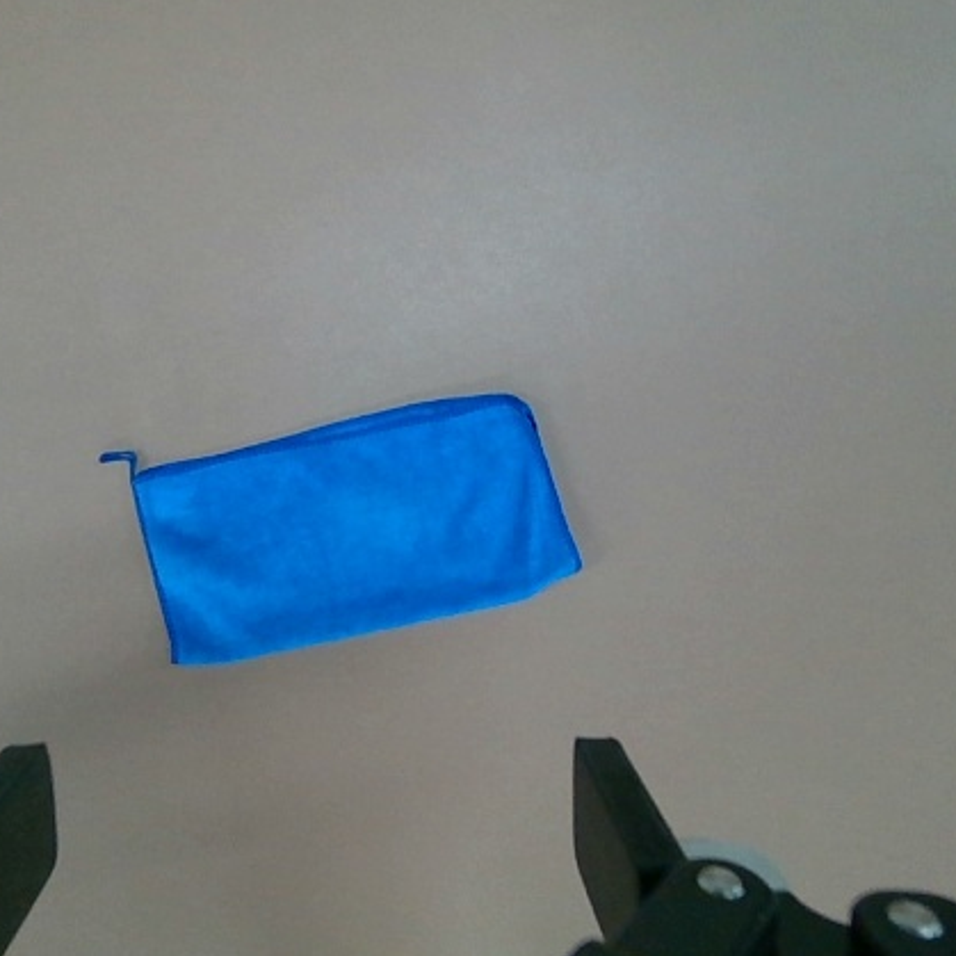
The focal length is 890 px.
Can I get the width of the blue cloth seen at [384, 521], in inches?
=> 5.9 inches
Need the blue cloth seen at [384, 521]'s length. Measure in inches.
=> 11.4 inches
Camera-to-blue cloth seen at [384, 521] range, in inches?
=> 24.8 inches
